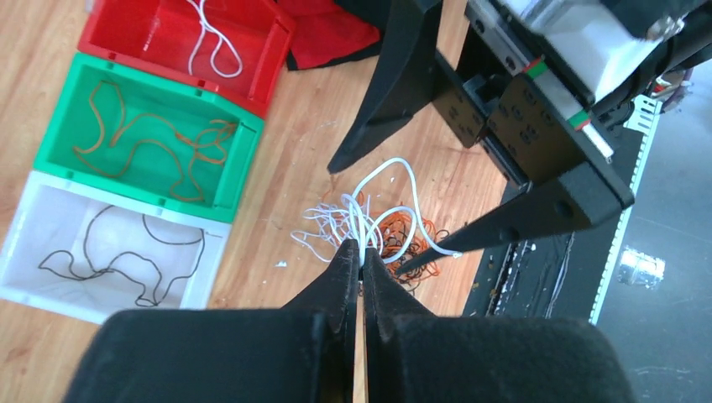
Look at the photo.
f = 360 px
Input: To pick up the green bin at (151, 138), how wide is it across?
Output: About 4.7 in
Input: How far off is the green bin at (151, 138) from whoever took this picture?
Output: About 16.5 in
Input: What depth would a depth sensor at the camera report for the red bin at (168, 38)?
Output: About 16.9 in
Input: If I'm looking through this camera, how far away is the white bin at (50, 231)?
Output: About 14.3 in
